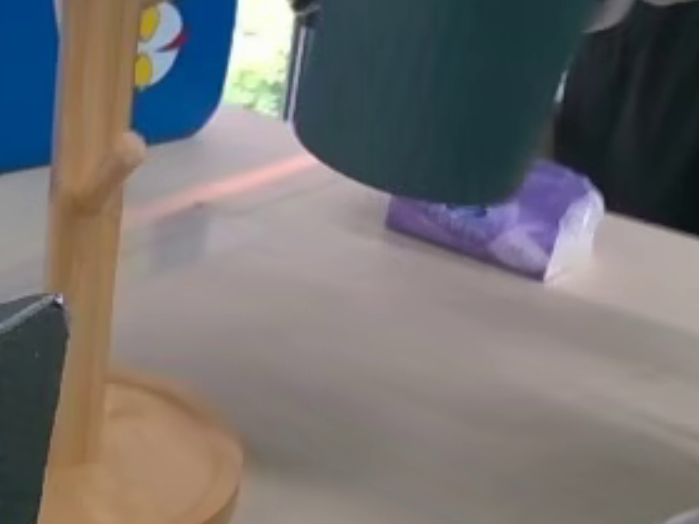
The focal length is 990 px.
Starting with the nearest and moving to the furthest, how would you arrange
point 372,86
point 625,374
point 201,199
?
point 372,86 → point 625,374 → point 201,199

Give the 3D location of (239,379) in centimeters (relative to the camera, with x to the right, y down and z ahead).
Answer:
(-4.6, 4.9, 41.3)

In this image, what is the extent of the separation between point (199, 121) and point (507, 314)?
0.31 metres

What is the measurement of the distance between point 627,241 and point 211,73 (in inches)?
12.83

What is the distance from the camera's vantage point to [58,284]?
0.29 m

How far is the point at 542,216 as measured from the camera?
1.942 feet

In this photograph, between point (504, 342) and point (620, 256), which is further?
point (620, 256)

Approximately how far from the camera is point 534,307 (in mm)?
564

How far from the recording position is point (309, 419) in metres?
0.40

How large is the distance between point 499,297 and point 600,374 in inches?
3.83

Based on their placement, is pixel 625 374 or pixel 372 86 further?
pixel 625 374

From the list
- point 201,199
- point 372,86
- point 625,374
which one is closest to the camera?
point 372,86

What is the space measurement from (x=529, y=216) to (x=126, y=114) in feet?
1.18

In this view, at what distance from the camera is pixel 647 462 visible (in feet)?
1.35

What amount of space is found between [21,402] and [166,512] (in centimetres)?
23.3

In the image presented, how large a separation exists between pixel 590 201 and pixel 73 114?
0.41 meters

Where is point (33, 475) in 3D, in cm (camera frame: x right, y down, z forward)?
(-2.9, 2.0, 9.0)

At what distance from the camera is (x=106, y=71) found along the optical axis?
0.27 meters

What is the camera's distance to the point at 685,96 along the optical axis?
1.02 meters

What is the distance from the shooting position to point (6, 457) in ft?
0.27

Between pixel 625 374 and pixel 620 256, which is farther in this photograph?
pixel 620 256

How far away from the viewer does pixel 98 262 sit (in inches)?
11.47

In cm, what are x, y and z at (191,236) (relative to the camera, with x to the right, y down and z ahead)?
(-8.9, -1.4, 55.8)
